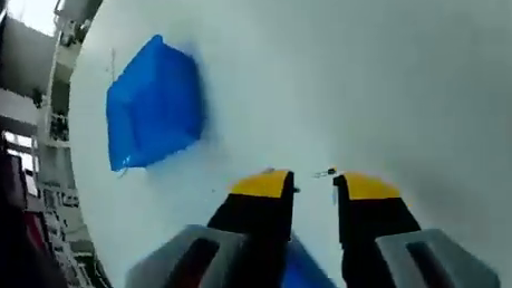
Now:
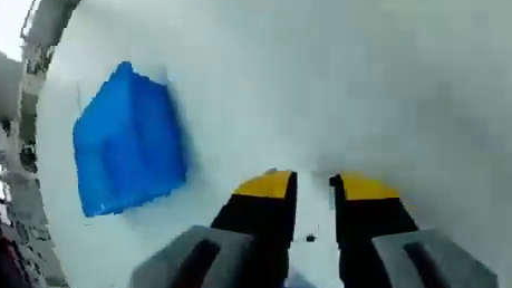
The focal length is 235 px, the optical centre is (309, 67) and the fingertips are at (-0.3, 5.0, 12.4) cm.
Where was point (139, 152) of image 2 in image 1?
[165, 114]
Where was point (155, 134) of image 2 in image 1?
[180, 101]
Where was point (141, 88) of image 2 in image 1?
[170, 60]
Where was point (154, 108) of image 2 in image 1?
[181, 78]
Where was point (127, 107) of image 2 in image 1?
[156, 76]
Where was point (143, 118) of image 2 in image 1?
[169, 87]
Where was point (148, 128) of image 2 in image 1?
[174, 96]
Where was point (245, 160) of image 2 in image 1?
[262, 132]
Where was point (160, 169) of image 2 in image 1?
[181, 130]
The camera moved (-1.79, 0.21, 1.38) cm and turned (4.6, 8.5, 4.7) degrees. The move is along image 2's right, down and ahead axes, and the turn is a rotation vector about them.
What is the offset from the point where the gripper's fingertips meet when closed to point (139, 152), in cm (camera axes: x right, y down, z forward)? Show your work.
Same point in image 1: (165, 114)
Lens distortion: too large to triangulate
Estimated depth ≈ 13.4 cm
Right of the camera ≈ -12.7 cm
Down from the camera ≈ 6.3 cm
Offset = (right, down, depth) − fingertips = (-12.7, 6.3, 13.4) − (-0.3, 5.0, 12.4) = (-12.4, 1.3, 1.0) cm
Would the fingertips close on that exact spot? no
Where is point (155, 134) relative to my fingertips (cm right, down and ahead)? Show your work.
Same point in image 1: (180, 101)
Lens distortion: too large to triangulate
Estimated depth ≈ 16.3 cm
Right of the camera ≈ -13.1 cm
Down from the camera ≈ 5.7 cm
Offset = (right, down, depth) − fingertips = (-13.1, 5.7, 16.3) − (-0.3, 5.0, 12.4) = (-12.8, 0.7, 3.9) cm
Would the fingertips close on that exact spot? no
